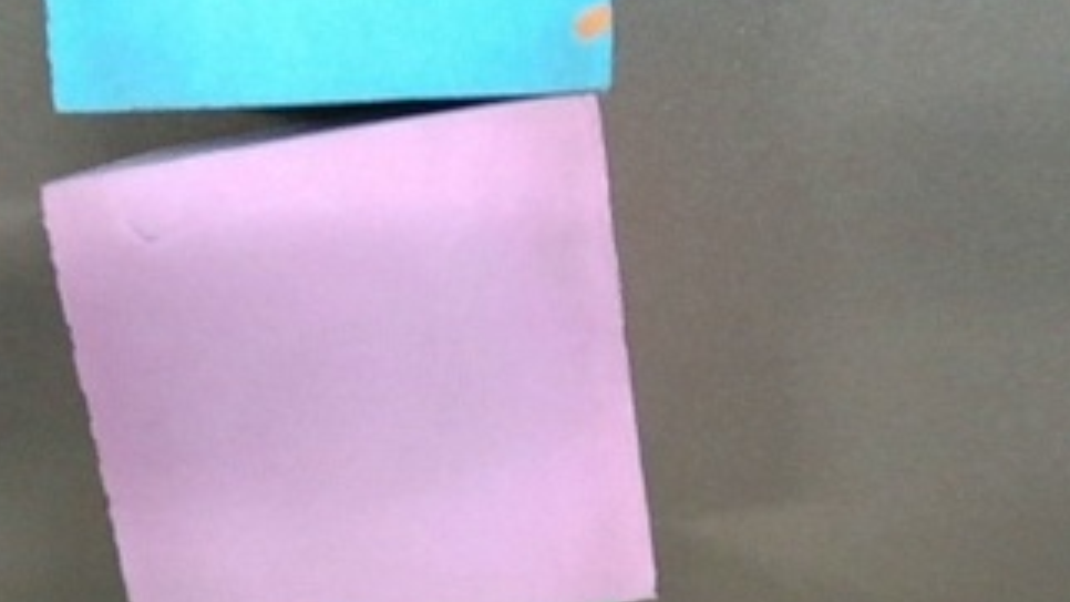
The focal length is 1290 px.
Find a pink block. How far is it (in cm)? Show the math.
Position in the image: (350, 337)
Endpoints: (92, 417), (622, 345)
Span in pixels = sqrt((622 - 92)^2 + (417 - 345)^2) = 535 px
Actual span ≈ 5.8 cm
Depth = focal length * actual span / span in pixels = 1290 * 5.8 / 535 = 14.0 cm
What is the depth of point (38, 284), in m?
0.202
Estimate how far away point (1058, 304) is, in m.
0.198
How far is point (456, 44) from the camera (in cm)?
13.2
